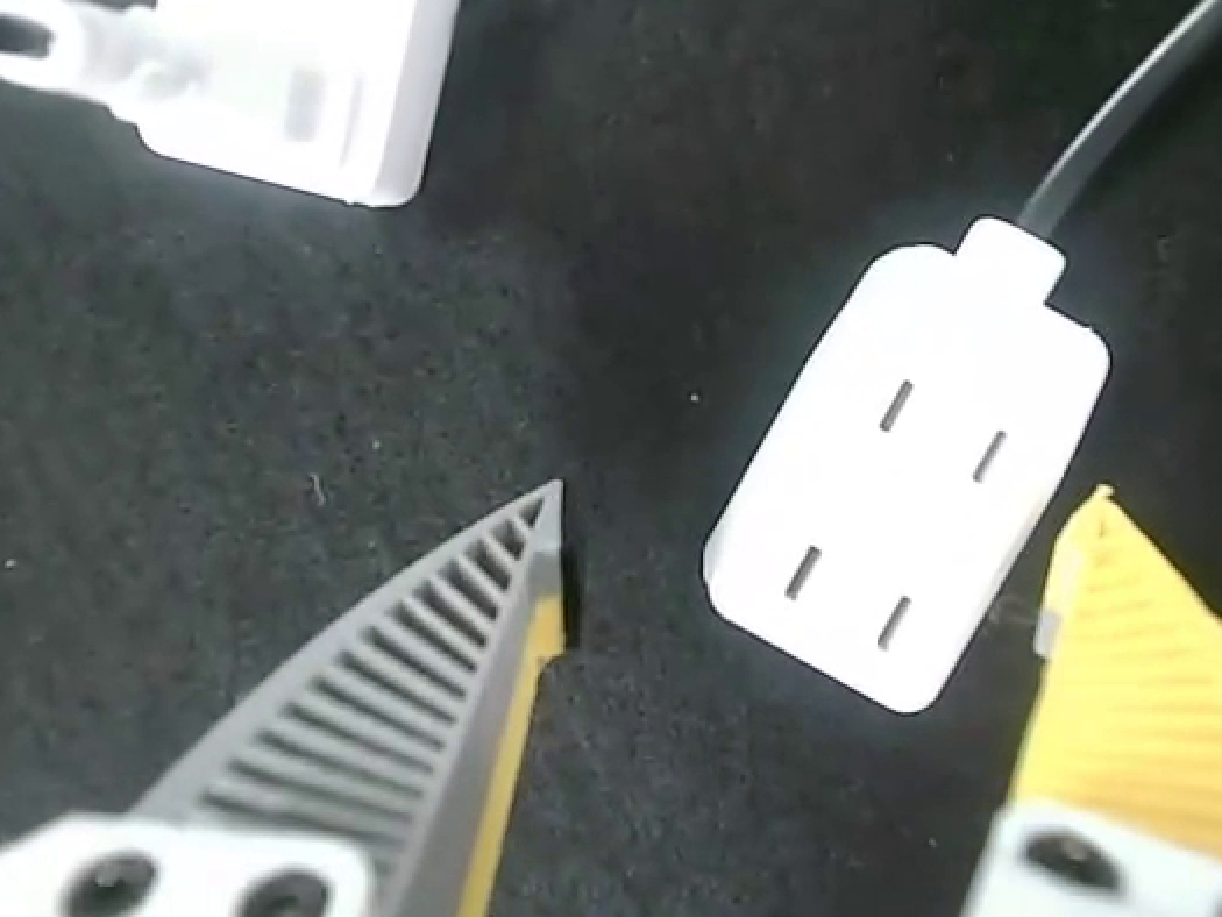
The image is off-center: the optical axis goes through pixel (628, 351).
Operator: Give the position of the white outlet socket in the camera frame (x forward, y right, z up), in centimetres.
Robot: 11.7, 3.1, -1.4
